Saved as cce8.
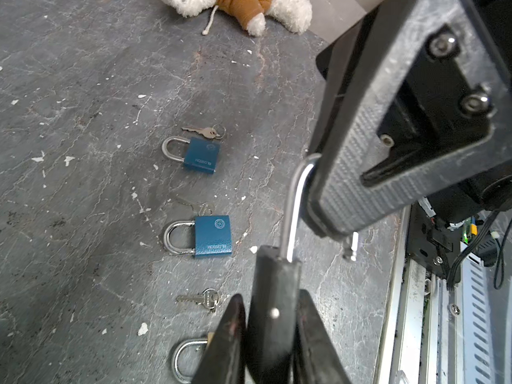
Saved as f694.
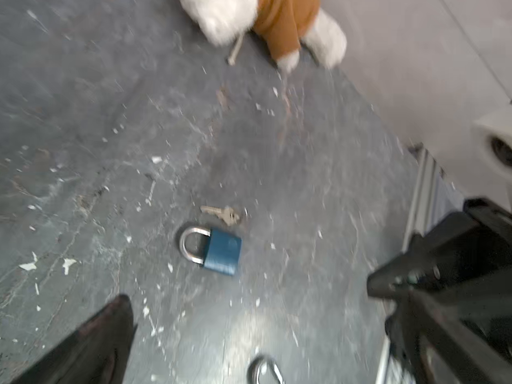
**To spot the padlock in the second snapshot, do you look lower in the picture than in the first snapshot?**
yes

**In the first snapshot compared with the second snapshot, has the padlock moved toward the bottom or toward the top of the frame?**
toward the top

